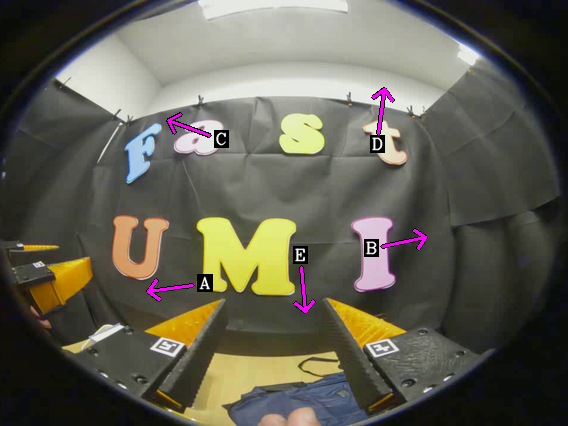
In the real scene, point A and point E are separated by 584 mm, point to point.
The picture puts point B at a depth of 650 mm.
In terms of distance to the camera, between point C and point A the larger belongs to point C.
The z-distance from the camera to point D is 1063 mm.
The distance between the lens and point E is 574 mm.
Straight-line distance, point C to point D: 1567 mm.
